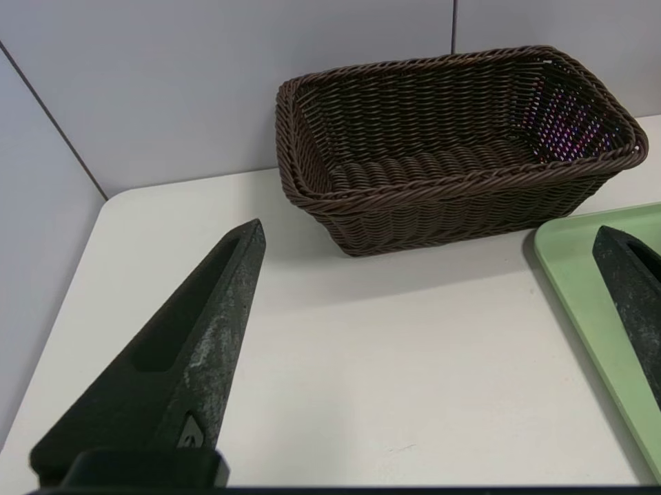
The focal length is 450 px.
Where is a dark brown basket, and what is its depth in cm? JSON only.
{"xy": [444, 149], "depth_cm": 50.9}
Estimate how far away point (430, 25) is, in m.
0.434
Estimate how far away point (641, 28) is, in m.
0.473
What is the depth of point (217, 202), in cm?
48.3
